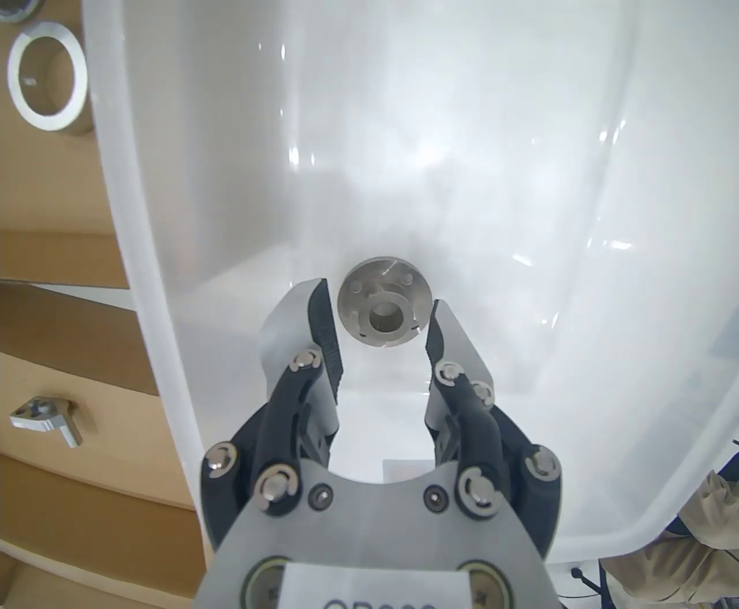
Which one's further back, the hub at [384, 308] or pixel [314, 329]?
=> hub at [384, 308]
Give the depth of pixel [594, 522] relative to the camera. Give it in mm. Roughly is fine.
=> 124
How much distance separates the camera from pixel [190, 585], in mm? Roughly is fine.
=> 202
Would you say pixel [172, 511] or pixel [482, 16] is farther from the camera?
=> pixel [172, 511]
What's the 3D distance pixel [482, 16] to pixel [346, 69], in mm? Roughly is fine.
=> 63
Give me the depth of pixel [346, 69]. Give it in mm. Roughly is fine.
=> 117
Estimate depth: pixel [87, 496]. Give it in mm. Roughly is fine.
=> 220
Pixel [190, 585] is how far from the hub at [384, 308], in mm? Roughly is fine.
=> 275
